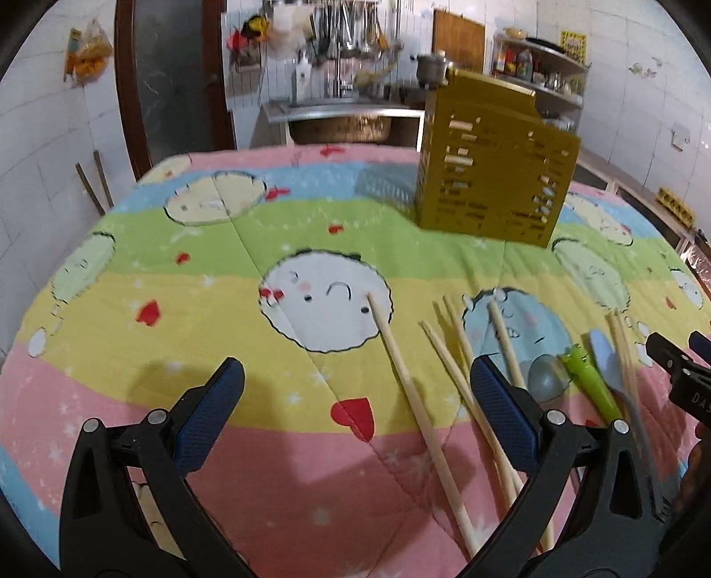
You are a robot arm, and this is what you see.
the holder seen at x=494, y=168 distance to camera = 0.208 m
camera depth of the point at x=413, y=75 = 1.250 m
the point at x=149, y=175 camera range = 0.360 m
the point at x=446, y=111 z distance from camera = 0.182 m
